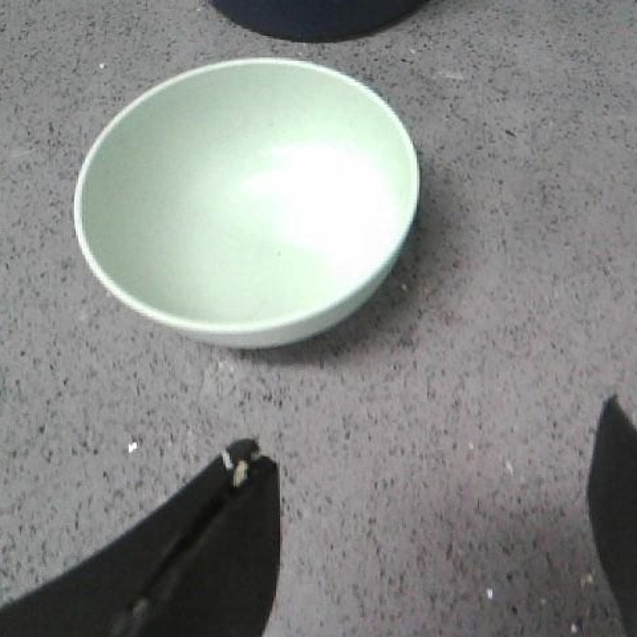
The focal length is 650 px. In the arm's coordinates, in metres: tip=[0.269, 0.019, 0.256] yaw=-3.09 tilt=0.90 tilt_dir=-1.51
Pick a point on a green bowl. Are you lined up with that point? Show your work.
Green bowl: at (248, 193)
Spot straight below the gripper: (442, 595)
Offset right in the image ~ -0.090 m
Offset up in the image ~ 0.183 m
Image right, in the arm's axes = (cos(yaw), sin(yaw)) = (cos(-3.09), sin(-3.09)) = (-0.999, -0.052)
Image up, in the arm's axes = (-sin(yaw), cos(yaw)) = (0.052, -0.999)
Move = offset right * image right + offset up * image up = -0.090 * (-0.999, -0.052) + 0.183 * (0.052, -0.999) = (0.099, -0.178) m
Target = tip + move = (0.269, 0.019) + (0.099, -0.178) = (0.368, -0.159) m
Length of the move = sqrt(0.099**2 + (-0.178)**2) = 0.204 m
Lined up (within 0.02 m)? 0.204 >= 0.02, so no
